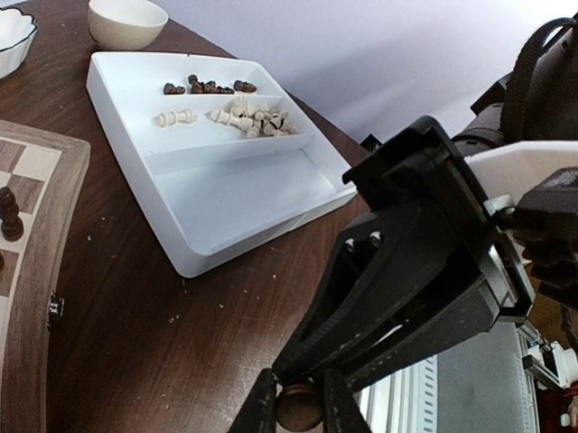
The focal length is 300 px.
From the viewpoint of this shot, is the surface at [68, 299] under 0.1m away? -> nope
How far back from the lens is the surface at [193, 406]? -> Approximately 0.18m.
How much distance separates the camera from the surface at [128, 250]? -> The camera is 0.21m from the surface at [128, 250].
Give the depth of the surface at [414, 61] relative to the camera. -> Somewhere near 0.50m.
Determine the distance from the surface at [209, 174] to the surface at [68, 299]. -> The distance is about 0.19m.
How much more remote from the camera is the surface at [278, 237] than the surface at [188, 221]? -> About 0.06m further away.
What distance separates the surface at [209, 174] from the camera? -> Looks like 0.30m.
